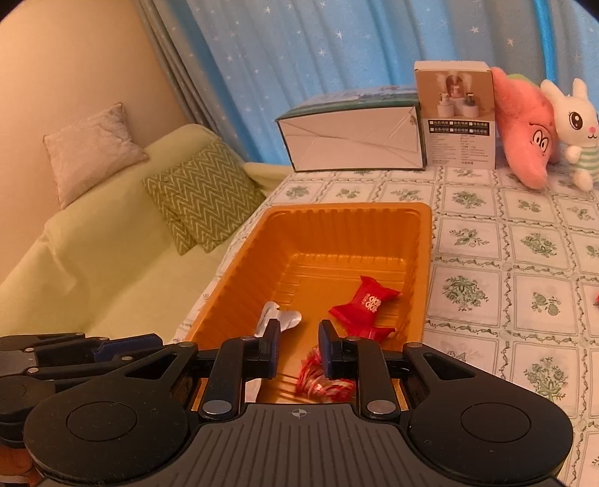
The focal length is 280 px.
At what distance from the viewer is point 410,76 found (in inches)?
25.39

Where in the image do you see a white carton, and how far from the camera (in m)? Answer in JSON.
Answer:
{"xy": [356, 138], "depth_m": 0.471}

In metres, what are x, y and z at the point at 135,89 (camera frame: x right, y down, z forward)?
(-0.860, -0.895, 1.097)

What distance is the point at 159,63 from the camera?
43.56 inches

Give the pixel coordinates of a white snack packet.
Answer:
[280,318]

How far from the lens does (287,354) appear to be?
0.939 feet

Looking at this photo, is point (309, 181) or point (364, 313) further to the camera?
point (309, 181)

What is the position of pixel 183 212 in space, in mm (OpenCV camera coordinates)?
(-472, -190, 1072)

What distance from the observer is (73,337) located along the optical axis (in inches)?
5.89

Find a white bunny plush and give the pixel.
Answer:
(576,127)

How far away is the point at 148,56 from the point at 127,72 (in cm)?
15.0

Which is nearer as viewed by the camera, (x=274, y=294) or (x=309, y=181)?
(x=274, y=294)

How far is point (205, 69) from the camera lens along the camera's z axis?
1034 millimetres

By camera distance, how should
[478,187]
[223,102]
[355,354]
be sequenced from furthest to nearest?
[223,102]
[478,187]
[355,354]

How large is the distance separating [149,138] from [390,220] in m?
1.40

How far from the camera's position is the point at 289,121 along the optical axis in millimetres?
503

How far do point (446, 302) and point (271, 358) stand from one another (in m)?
0.24

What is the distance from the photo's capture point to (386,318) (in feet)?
0.91

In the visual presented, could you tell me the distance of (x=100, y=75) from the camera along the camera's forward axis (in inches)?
36.23

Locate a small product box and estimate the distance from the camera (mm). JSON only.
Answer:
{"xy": [460, 116], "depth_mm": 366}

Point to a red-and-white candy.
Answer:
(318,378)

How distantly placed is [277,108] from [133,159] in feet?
2.19

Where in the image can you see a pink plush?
(528, 127)
